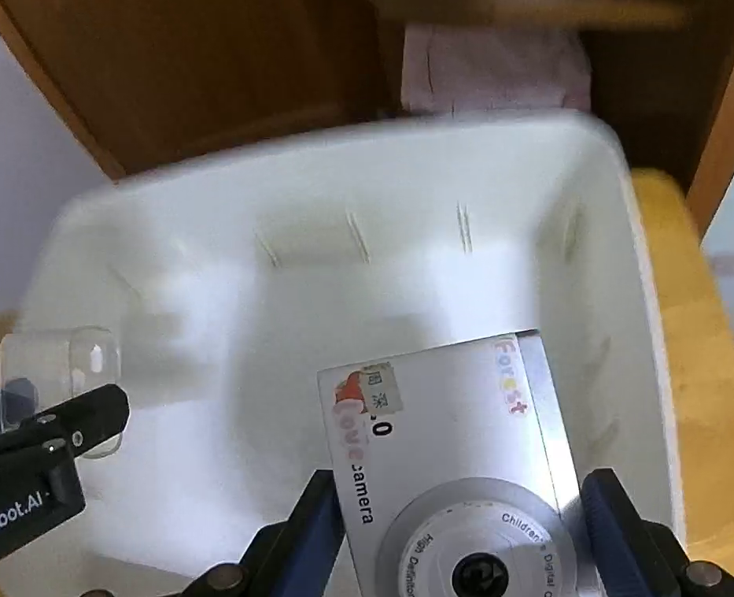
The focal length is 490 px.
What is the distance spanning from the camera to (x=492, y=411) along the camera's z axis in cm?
9.9

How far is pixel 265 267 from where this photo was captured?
29.1cm

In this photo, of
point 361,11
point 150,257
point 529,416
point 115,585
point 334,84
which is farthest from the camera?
point 334,84

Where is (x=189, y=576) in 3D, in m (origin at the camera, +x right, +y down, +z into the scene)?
(-0.101, 0.139, 0.214)

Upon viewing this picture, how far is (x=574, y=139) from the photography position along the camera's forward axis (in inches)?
7.18

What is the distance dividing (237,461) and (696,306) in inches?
10.02

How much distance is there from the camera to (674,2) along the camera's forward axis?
0.951 feet

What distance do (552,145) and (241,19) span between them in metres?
0.926

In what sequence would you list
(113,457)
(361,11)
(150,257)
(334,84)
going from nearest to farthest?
(113,457) < (150,257) < (361,11) < (334,84)

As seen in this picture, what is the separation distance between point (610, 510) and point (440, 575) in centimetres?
3.6

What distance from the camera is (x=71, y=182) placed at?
1.082 m

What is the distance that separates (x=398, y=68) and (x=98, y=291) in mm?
873

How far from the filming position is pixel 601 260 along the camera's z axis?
7.29 inches

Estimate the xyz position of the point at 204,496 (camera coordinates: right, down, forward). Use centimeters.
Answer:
(-9.0, 10.0, 23.4)

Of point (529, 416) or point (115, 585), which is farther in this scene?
point (115, 585)

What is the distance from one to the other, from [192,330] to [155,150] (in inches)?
43.06

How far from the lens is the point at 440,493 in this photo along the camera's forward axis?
0.094m

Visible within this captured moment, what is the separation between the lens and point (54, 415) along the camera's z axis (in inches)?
5.10

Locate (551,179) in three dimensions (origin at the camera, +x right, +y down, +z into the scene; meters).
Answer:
(0.082, -0.056, 0.208)

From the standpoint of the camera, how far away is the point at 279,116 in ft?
3.642

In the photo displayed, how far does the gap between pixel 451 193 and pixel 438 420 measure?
0.149 metres

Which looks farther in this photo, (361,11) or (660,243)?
(361,11)
